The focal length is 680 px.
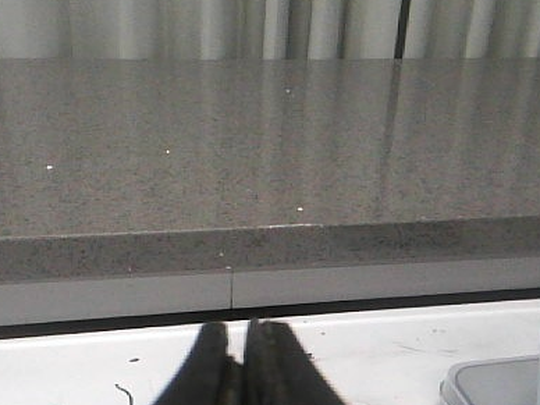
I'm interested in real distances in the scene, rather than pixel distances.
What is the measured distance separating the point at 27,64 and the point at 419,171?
26.17 inches

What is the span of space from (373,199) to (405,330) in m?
0.123

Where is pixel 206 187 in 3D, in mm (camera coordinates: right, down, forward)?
(-61, -15, 652)

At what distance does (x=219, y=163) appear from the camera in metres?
0.710

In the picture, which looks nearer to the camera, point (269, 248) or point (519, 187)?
point (269, 248)

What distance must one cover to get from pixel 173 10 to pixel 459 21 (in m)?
0.505

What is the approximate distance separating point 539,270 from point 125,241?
396 mm

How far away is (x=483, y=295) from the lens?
0.669 metres

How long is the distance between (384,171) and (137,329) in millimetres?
298

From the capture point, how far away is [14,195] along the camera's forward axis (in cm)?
61.6

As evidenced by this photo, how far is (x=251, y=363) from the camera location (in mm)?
109

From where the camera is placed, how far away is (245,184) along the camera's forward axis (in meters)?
0.664

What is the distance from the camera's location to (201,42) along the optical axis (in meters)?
1.146

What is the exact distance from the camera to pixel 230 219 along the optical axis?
0.592 m

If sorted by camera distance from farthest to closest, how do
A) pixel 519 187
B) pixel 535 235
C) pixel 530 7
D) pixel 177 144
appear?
pixel 530 7, pixel 177 144, pixel 519 187, pixel 535 235

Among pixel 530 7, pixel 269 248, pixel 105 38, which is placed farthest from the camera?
pixel 530 7

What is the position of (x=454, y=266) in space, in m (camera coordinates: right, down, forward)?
(0.173, 0.060, 0.646)

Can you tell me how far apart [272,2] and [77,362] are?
0.762 metres

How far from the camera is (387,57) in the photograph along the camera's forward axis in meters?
1.221

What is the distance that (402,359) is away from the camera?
0.577 m

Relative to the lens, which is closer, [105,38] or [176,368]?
[176,368]

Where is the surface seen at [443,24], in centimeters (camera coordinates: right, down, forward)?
(30.5, -31.4, 122.8)

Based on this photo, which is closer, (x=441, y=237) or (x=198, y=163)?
(x=441, y=237)
